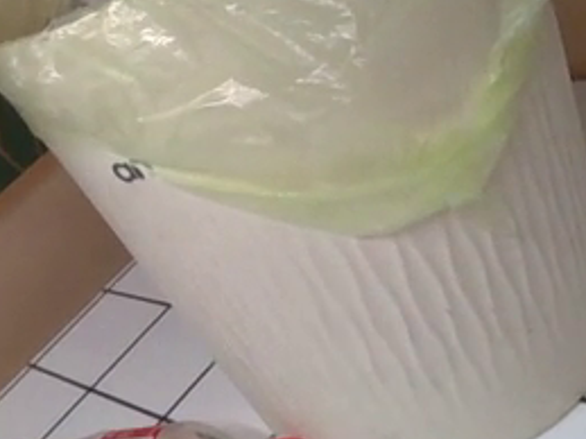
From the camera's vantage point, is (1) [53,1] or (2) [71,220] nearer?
(1) [53,1]

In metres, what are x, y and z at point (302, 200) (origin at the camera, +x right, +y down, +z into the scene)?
(0.003, -0.007, 0.357)

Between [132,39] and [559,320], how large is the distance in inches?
10.06

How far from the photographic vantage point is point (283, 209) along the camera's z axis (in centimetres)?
36.4

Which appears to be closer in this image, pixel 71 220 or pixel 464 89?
pixel 464 89

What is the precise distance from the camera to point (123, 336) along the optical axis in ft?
2.415

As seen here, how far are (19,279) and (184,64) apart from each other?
1.907 feet

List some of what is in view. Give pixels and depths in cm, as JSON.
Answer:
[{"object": "bin", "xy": [401, 297], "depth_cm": 40.3}]

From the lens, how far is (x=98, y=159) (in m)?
0.384

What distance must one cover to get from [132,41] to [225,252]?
0.110 m

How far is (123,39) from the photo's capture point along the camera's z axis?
318mm

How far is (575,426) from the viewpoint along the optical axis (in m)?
0.470

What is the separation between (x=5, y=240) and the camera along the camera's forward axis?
832 millimetres

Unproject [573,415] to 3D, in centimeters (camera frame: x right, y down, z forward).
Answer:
(14.2, 10.1, 47.6)

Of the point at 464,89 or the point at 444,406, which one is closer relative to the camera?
the point at 464,89

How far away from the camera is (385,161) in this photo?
348mm

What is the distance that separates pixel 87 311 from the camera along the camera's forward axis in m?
0.799
